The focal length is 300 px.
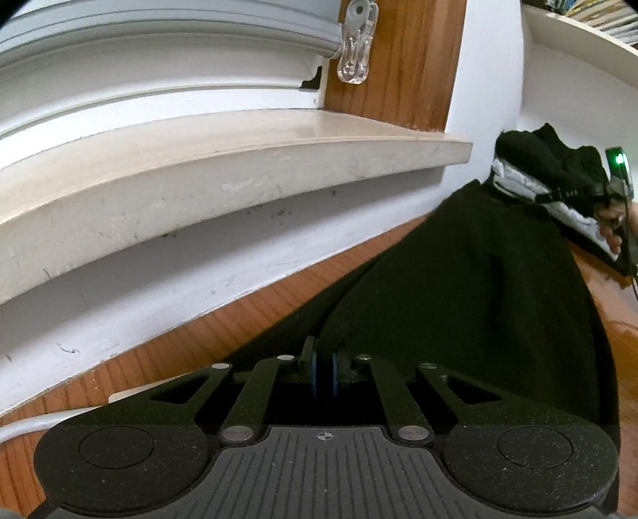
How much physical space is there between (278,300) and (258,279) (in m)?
0.020

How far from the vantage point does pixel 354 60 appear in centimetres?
22.0

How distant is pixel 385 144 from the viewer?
175 millimetres

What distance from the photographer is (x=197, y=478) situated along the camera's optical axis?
1.70 inches

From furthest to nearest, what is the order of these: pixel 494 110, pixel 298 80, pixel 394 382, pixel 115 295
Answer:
1. pixel 494 110
2. pixel 298 80
3. pixel 115 295
4. pixel 394 382

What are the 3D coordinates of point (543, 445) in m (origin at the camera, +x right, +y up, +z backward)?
(0.048, -0.038, -0.046)

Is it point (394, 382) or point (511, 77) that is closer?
point (394, 382)

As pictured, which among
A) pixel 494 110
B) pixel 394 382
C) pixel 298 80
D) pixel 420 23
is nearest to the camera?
pixel 394 382

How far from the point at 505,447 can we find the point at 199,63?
0.865ft

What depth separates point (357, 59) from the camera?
219 mm

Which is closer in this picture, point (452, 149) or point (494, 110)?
point (452, 149)

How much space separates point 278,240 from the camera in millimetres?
206

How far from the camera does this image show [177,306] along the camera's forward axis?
6.47 inches

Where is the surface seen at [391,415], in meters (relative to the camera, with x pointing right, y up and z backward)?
(0.015, -0.034, -0.065)

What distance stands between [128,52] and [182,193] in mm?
143

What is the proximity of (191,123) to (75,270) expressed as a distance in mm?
108

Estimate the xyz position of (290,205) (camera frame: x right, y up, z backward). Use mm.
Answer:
(-25, 46, -199)

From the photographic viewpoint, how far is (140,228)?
8.8 centimetres

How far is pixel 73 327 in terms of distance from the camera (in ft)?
0.372

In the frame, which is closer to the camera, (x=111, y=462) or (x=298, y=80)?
(x=111, y=462)

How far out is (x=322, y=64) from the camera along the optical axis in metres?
0.247

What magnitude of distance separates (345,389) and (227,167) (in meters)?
0.090

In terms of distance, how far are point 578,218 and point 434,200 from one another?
370mm
